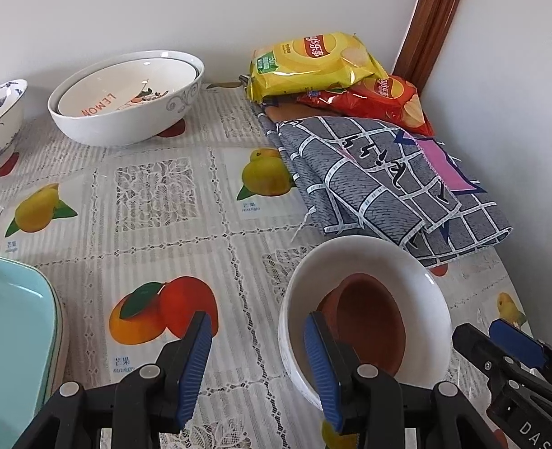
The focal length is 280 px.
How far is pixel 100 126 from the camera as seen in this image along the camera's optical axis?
21.9cm

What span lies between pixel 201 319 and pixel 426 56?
2.046 feet

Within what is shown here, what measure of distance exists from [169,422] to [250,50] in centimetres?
48.9

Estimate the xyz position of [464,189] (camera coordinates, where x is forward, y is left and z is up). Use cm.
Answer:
(30.2, -24.6, 5.1)

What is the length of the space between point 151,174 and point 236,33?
0.289 metres

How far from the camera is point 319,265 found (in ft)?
0.566

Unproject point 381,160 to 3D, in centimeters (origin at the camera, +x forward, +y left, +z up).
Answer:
(28.4, -11.6, 7.1)

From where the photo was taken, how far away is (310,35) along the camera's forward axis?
40.8 cm

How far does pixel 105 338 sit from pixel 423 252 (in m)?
0.280

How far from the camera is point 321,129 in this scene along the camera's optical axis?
0.925 ft

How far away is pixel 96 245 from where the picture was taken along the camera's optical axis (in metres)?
0.203

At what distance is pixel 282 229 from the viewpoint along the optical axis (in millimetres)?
249

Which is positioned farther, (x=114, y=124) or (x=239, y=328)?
(x=114, y=124)

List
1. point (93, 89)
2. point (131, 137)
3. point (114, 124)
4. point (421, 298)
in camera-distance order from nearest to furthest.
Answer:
point (421, 298)
point (114, 124)
point (131, 137)
point (93, 89)

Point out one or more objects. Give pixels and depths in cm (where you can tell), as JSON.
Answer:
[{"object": "bench", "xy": [171, 215], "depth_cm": 23.6}, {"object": "yellow chip bag", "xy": [307, 65], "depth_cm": 31.9}, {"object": "folded grey checked cloth", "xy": [389, 186]}, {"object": "red chip bag", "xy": [384, 101], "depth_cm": 34.6}, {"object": "bowl lettered LEMON", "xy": [104, 101], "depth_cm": 30.9}, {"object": "large white bowl", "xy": [118, 124], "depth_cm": 22.5}]

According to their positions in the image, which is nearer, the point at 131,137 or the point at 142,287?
the point at 142,287

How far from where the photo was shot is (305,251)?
23.8 centimetres

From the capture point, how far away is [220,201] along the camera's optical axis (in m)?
0.255
